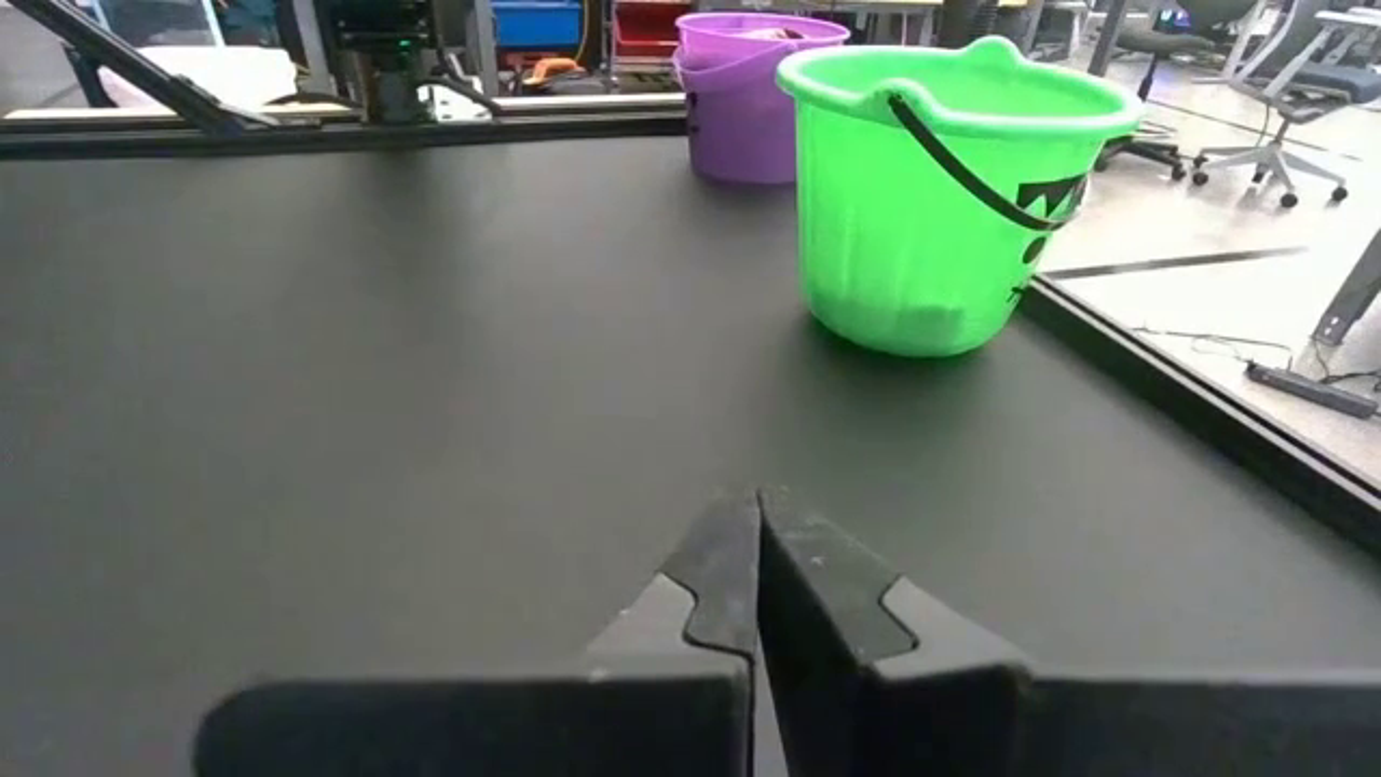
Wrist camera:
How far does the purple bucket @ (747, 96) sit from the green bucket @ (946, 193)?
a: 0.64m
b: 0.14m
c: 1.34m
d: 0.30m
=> d
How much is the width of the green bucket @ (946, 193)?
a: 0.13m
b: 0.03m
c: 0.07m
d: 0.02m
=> a
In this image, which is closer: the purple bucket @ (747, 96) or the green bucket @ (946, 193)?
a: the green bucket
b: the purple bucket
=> a
